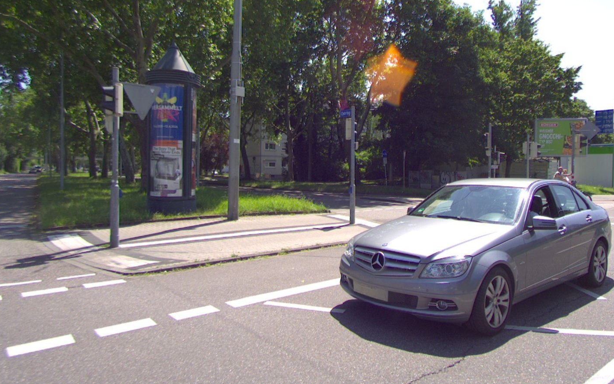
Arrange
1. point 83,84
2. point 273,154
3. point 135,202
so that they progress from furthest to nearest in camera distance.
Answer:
point 273,154 > point 83,84 > point 135,202

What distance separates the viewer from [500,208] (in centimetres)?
601

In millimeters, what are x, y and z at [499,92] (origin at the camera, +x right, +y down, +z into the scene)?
(15115, -7438, 32953)

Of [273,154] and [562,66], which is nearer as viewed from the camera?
[562,66]

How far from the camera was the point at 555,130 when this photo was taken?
3214 cm

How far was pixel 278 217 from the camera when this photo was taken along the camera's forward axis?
45.9ft

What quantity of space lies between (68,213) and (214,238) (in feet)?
16.3

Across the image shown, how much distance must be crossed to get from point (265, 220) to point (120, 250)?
5.24 m

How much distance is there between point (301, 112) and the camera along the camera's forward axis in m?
43.3

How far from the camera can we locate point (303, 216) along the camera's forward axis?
47.6 ft

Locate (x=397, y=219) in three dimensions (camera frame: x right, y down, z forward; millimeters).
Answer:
(1139, 332, 5369)

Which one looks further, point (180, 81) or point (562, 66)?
point (562, 66)

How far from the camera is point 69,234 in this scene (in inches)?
406

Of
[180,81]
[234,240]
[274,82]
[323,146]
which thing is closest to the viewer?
[234,240]

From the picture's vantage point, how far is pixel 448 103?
30808mm

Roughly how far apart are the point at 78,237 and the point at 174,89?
5372 millimetres

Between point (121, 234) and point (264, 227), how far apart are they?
3.46 meters

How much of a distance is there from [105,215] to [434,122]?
2559 centimetres

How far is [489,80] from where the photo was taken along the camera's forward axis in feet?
94.9

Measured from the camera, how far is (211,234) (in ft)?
34.9

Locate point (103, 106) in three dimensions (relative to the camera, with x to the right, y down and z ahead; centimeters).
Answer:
(-403, -164, 865)

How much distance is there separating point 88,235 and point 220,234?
3033 mm
